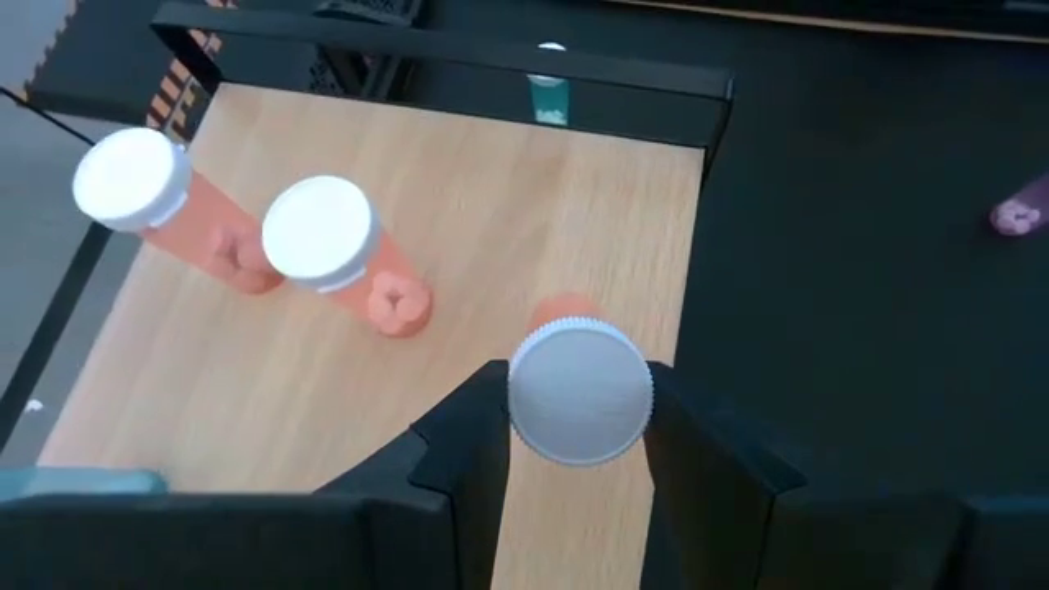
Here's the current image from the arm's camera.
Operator: Is it the pink-orange bottle located at (330, 246) or the white cap located at (581, 377) that's farther from the camera?
Robot: The pink-orange bottle
Operator: How much jaw opening does the pink-orange bottle located at (330, 246) require (inches)?
Robot: 0.9 inches
Operator: What depth does the camera see the pink bottle located at (1021, 212) at (inches)?
Robot: 12.1 inches
